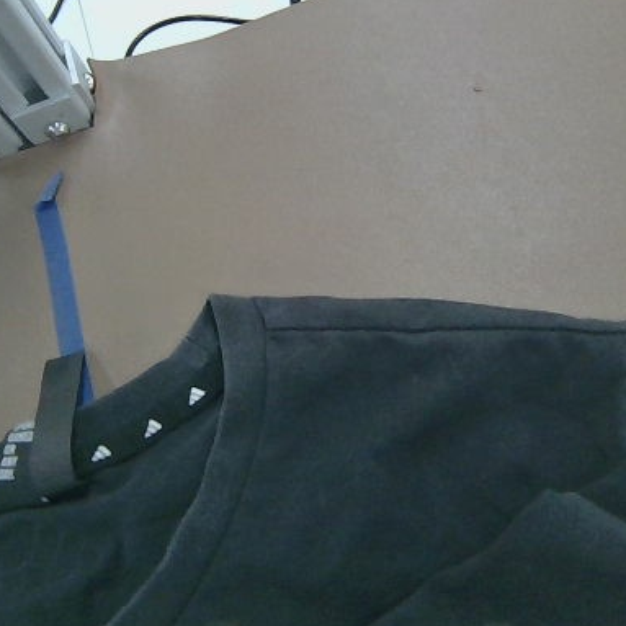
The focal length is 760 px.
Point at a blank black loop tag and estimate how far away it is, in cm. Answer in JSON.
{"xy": [51, 469], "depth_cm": 25.7}
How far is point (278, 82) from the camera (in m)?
0.327
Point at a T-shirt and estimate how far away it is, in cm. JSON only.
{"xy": [334, 473], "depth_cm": 24.9}
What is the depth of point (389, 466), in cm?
24.7
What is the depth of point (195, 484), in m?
0.256
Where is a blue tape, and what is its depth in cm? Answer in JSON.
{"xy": [48, 213], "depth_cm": 31.7}
